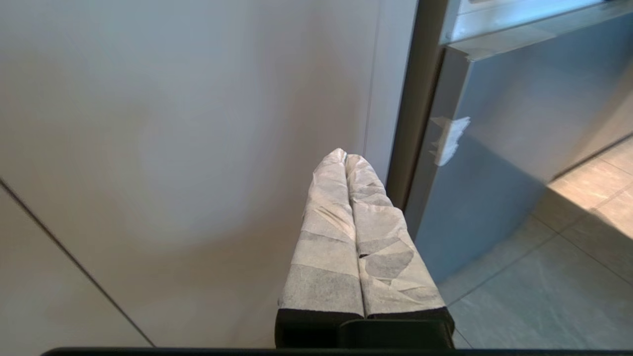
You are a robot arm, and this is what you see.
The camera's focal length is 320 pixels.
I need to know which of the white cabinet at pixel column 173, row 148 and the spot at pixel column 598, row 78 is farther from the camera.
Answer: The spot at pixel column 598, row 78
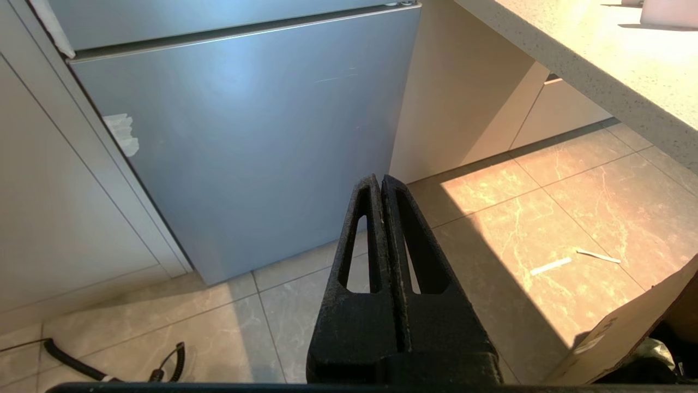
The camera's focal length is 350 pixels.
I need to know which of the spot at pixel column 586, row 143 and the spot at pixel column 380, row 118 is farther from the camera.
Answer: The spot at pixel column 586, row 143
